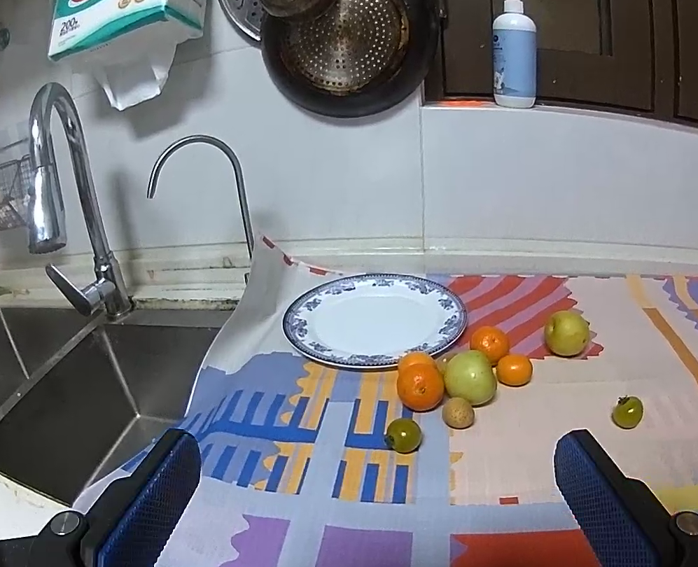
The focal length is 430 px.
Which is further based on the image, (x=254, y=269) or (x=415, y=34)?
(x=254, y=269)

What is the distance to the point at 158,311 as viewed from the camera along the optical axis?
0.640 meters

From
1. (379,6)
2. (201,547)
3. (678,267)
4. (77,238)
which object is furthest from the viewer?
(77,238)

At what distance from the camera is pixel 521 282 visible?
57.2cm

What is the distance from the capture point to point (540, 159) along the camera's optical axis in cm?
52.6

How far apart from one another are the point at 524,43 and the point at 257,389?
529 mm

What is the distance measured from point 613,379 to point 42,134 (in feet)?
2.167

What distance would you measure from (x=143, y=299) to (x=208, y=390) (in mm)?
286

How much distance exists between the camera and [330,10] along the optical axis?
448 mm

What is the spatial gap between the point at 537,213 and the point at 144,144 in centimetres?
61.0

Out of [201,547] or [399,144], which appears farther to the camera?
[399,144]

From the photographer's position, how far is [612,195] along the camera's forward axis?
52.2cm

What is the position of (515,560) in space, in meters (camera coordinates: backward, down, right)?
(-0.221, 0.178, 0.106)

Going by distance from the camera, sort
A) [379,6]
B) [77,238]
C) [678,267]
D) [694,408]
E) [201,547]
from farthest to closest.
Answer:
1. [77,238]
2. [678,267]
3. [379,6]
4. [694,408]
5. [201,547]

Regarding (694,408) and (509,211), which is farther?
(509,211)

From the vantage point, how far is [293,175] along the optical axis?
60.1 centimetres

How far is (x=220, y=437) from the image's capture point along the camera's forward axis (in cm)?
35.4

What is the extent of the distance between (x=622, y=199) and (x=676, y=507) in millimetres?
442

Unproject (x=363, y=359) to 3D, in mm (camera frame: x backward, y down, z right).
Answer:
(-434, 77, 15)

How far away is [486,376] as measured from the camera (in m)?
0.351

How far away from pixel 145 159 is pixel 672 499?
793mm

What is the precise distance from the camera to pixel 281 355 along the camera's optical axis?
47.1cm

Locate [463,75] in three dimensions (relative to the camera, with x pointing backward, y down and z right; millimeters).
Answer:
(-558, -303, 160)
